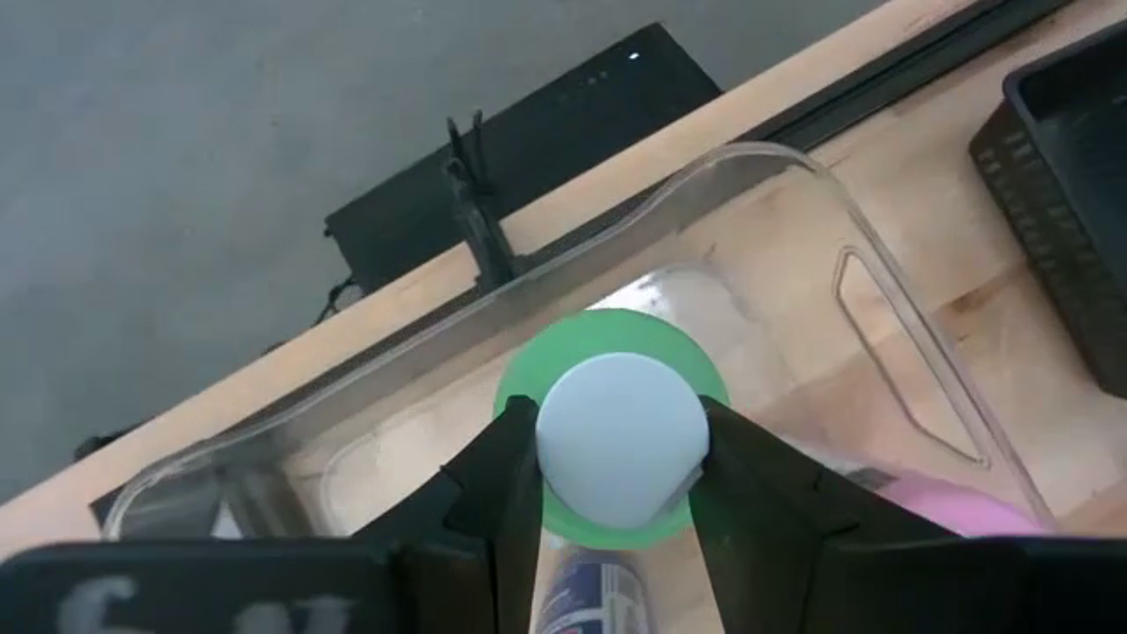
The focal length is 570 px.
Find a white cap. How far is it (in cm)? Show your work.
Location: (624, 421)
Edges: (559, 498), (680, 377)
Size in pixels = √((680 - 559)² + (498 - 377)²) = 171 px
Physical size ≈ 2.7 cm
Distance from the camera = focal length × physical size / size in pixels = 570 × 2.7 / 171 = 9.0 cm
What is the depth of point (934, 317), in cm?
26.3
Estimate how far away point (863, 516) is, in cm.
6.2
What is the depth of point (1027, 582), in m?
0.036
